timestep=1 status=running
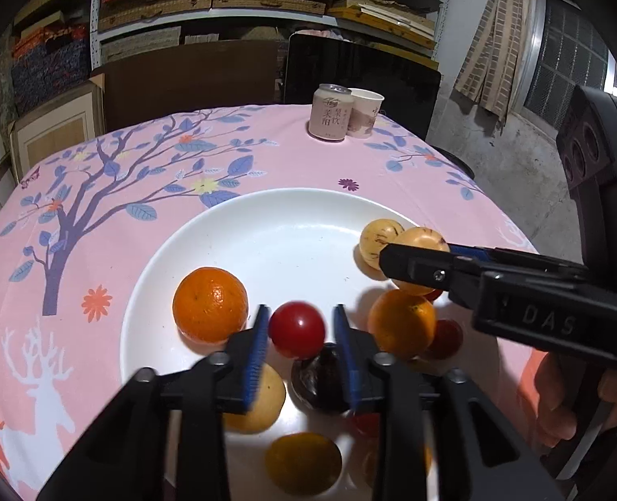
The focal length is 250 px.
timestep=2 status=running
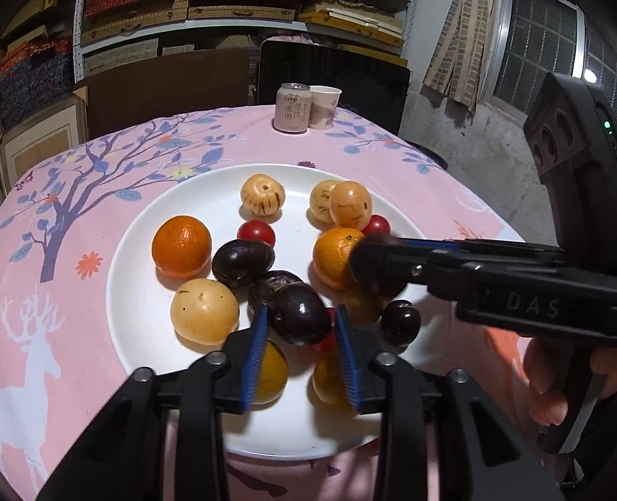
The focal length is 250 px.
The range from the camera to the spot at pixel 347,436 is 0.098 metres.
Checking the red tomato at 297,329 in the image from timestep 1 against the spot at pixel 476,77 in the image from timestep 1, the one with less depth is the red tomato at 297,329 in the image from timestep 1.
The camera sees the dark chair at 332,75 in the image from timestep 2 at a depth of 1.086 metres.
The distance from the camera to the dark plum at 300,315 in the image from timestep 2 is 0.110 metres.
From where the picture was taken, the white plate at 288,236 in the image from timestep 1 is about 0.209 metres away.
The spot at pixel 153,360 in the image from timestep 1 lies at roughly 0.113 metres from the camera.
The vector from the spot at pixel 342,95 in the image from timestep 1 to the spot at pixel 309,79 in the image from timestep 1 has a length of 0.864 metres.
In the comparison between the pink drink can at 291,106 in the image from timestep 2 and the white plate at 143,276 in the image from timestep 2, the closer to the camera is the white plate.
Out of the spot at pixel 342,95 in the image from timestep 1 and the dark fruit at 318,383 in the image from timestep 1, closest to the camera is the dark fruit at 318,383 in the image from timestep 1.
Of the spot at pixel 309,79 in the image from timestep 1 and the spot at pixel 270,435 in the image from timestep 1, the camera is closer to the spot at pixel 270,435 in the image from timestep 1.
